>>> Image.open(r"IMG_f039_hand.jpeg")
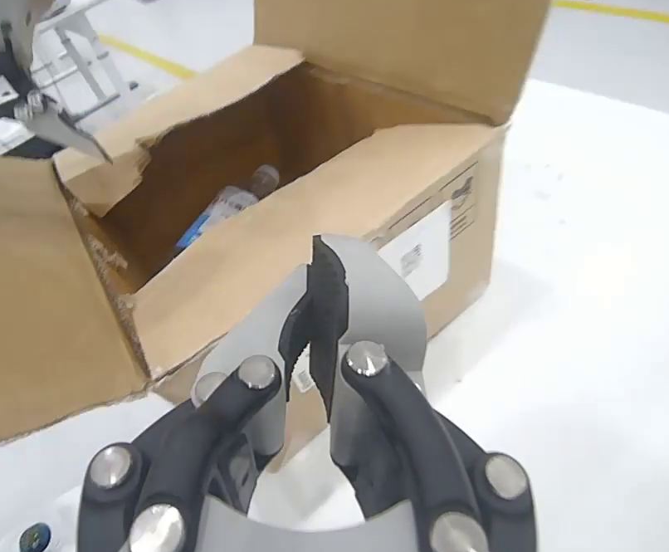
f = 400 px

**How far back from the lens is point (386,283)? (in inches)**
3.8

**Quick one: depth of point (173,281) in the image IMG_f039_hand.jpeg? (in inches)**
8.5

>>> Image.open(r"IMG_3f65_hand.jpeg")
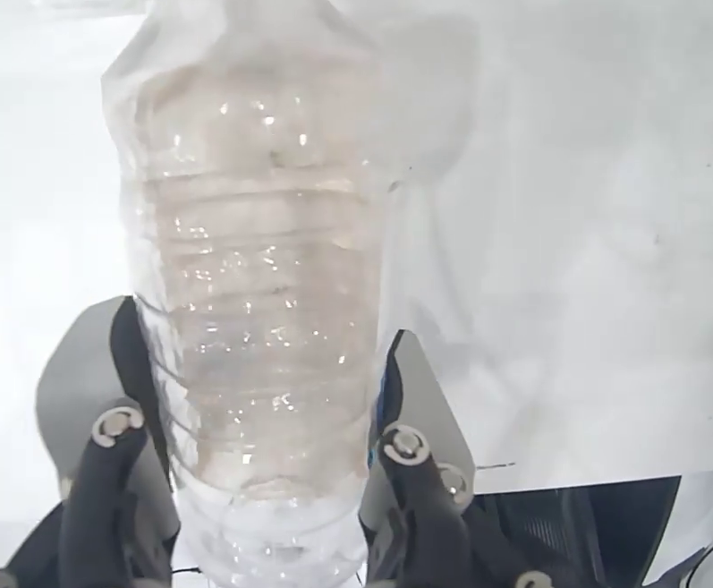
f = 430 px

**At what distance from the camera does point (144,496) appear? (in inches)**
3.1

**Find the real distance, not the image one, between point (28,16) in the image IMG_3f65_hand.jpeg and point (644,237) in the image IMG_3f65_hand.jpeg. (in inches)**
7.5

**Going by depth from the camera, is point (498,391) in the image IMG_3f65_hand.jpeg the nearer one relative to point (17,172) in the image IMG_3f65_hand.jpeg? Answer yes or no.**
No

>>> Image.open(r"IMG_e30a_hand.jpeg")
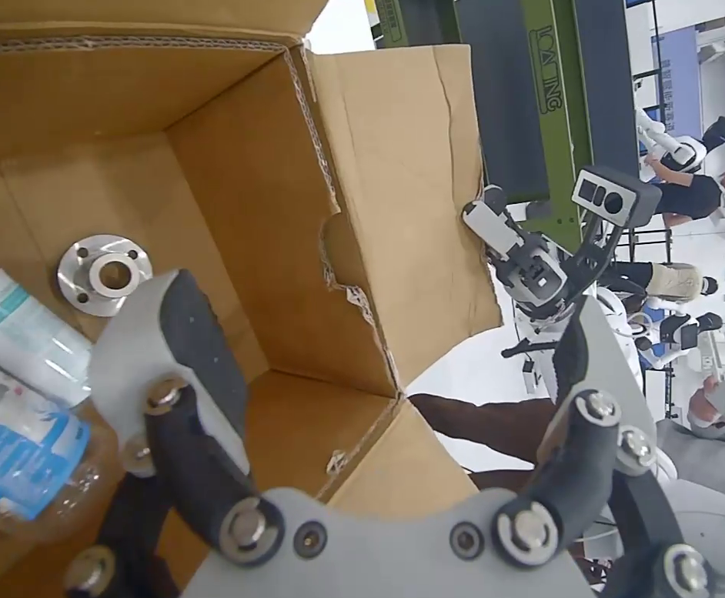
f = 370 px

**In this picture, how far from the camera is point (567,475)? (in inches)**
2.6

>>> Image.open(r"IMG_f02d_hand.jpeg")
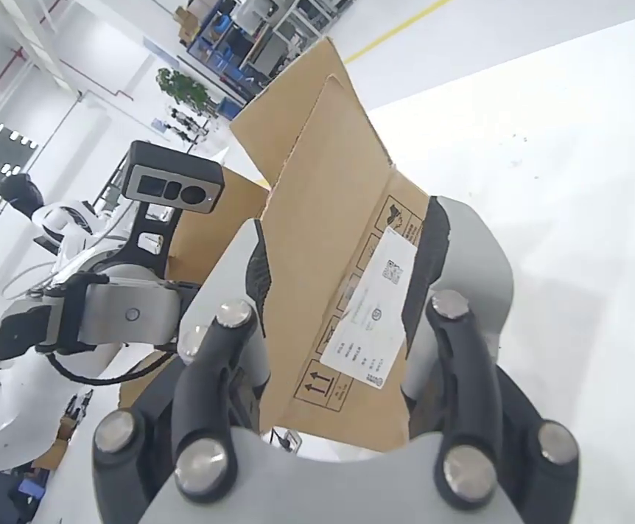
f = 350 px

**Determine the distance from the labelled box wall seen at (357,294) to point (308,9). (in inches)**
232.7

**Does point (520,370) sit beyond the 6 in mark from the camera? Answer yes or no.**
Yes

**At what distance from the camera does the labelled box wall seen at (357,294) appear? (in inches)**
10.9

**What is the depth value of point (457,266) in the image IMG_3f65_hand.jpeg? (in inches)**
5.8

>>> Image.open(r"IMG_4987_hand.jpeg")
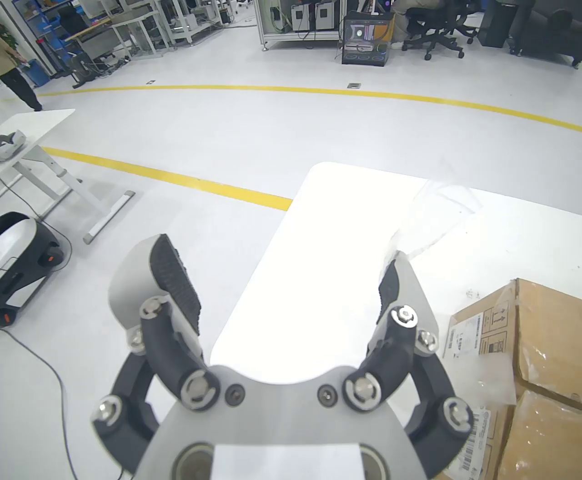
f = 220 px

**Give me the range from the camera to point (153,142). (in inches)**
77.4

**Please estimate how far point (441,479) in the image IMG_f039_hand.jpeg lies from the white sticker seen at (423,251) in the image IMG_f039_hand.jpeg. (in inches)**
7.4

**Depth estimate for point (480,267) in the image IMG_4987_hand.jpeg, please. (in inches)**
15.8

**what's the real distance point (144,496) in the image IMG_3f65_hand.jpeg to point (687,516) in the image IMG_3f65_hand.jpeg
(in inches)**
32.8

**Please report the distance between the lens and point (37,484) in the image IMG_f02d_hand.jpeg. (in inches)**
169.6

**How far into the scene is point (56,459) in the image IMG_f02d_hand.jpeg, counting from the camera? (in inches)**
175.9

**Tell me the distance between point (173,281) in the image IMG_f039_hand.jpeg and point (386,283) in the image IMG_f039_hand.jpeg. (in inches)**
6.2

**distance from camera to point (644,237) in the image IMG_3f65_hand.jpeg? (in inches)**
6.0

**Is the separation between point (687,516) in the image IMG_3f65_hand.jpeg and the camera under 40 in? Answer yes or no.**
Yes

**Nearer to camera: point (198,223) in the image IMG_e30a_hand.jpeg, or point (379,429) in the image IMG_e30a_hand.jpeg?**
point (379,429) in the image IMG_e30a_hand.jpeg

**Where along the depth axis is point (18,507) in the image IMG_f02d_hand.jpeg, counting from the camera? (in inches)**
161.3

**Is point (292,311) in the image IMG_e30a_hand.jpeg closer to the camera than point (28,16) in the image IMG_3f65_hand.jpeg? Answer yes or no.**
No

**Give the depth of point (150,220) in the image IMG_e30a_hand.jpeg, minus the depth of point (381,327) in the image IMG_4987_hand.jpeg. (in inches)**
7.9

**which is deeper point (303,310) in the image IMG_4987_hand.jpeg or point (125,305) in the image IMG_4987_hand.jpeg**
point (303,310) in the image IMG_4987_hand.jpeg

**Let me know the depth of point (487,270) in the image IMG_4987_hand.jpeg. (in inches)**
15.7

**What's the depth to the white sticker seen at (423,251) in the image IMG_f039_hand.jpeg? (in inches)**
9.6

